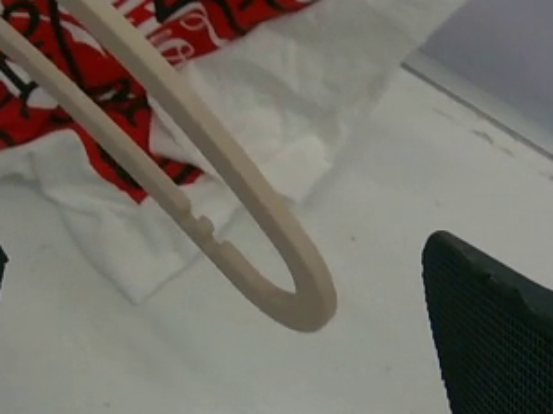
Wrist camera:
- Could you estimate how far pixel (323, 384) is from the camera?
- roughly 0.523 meters
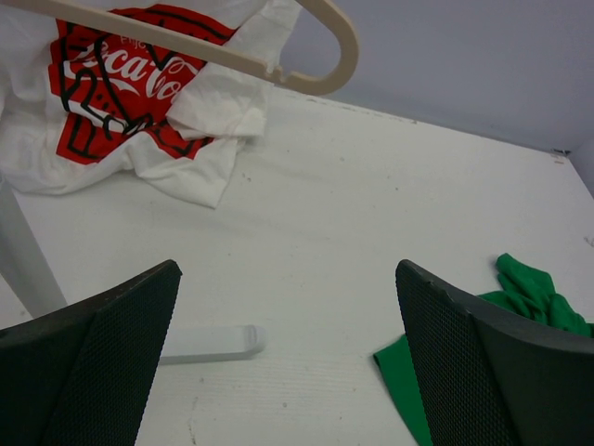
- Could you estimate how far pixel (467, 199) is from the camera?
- roughly 0.685 meters
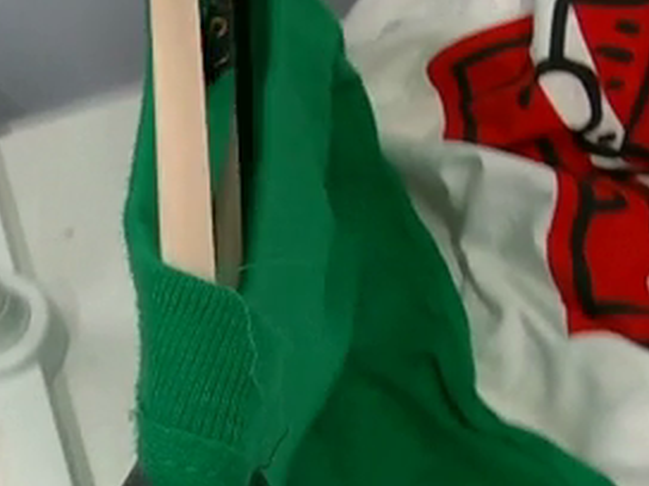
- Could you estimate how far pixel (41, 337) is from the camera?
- roughly 0.435 meters
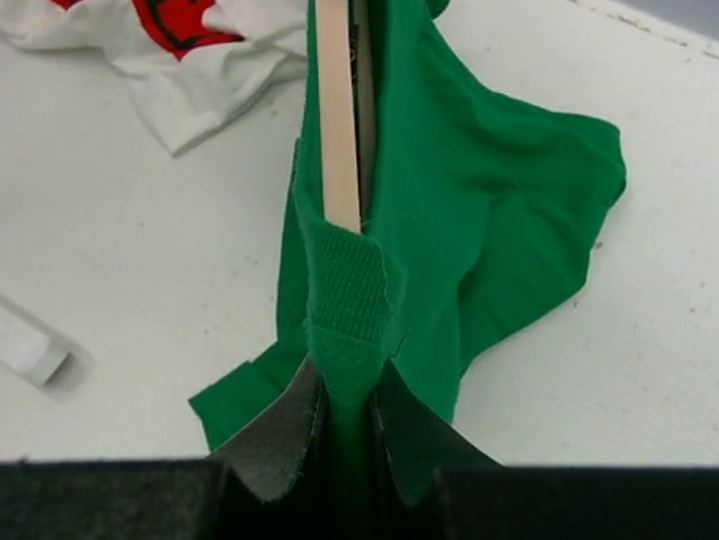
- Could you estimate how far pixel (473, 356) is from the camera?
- roughly 0.396 meters
